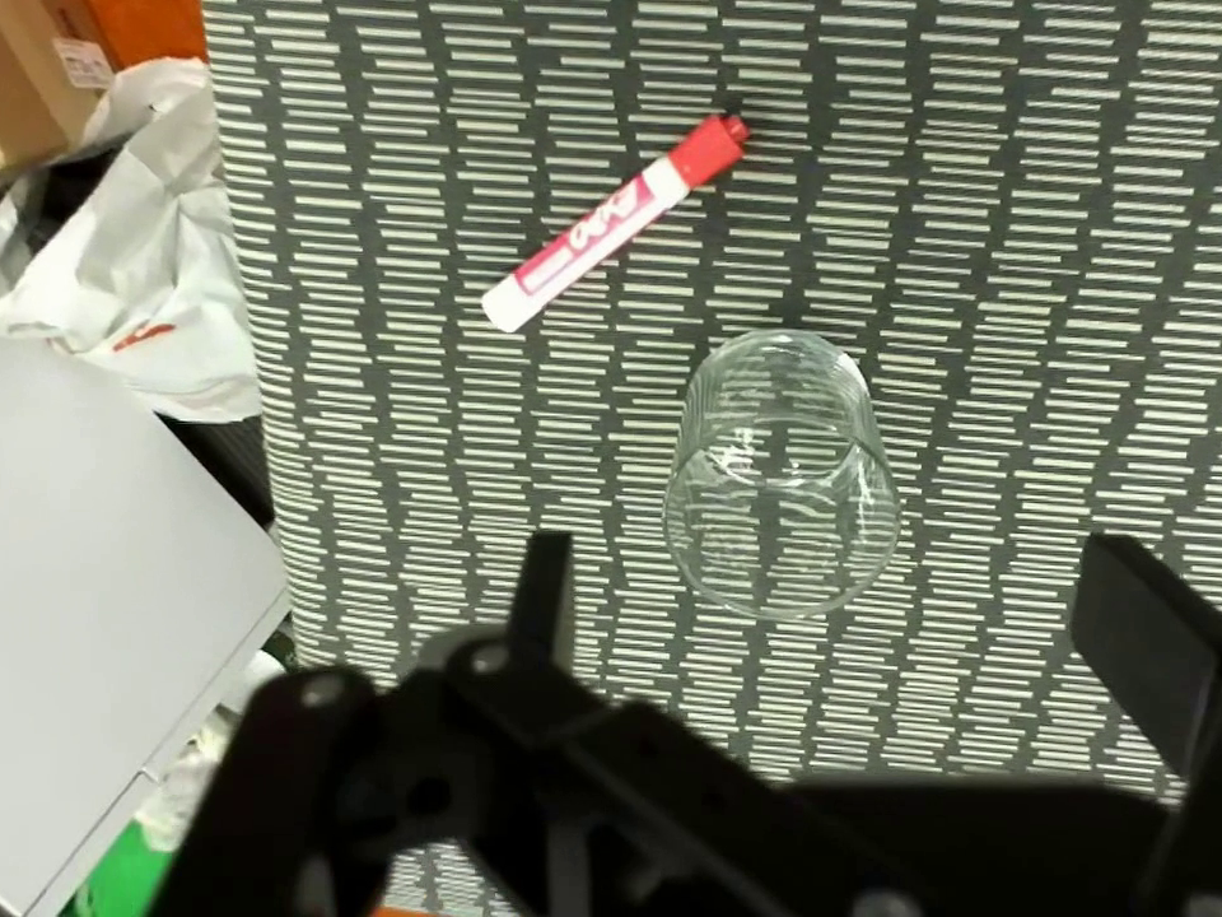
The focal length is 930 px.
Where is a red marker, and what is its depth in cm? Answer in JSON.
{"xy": [705, 154], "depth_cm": 33.6}
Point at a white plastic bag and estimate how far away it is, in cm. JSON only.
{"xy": [127, 294], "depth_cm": 74.6}
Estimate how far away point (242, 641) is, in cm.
102.0
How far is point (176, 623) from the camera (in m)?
0.94
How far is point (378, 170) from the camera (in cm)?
36.3
